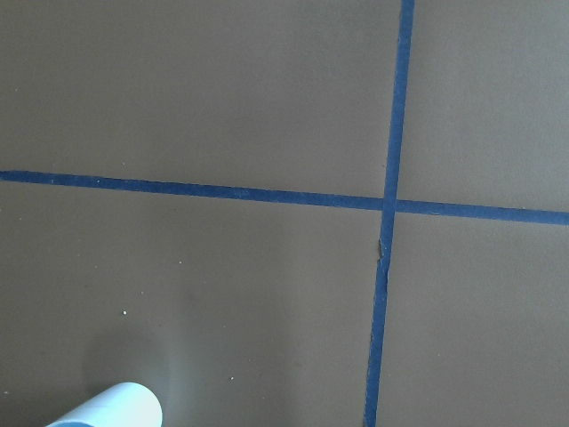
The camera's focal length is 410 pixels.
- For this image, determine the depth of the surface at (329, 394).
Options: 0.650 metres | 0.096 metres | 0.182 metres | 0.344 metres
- 0.344 metres
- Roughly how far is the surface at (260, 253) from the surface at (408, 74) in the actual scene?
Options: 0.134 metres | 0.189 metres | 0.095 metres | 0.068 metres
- 0.189 metres
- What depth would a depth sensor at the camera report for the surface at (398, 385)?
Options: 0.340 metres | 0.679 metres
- 0.340 metres
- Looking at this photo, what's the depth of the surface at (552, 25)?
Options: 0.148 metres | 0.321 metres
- 0.321 metres
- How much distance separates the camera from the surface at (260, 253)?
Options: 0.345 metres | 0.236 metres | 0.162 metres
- 0.345 metres
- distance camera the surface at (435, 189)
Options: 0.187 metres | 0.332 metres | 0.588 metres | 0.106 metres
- 0.332 metres
